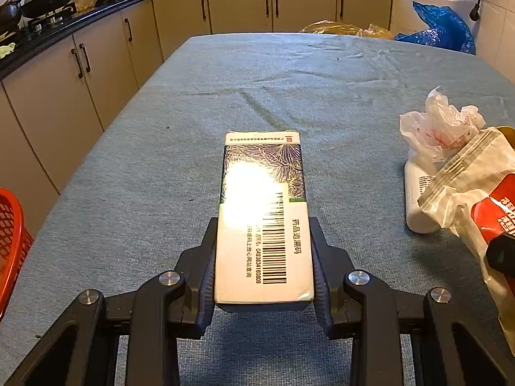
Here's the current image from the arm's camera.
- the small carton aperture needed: 0.033m
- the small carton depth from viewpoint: 0.089m
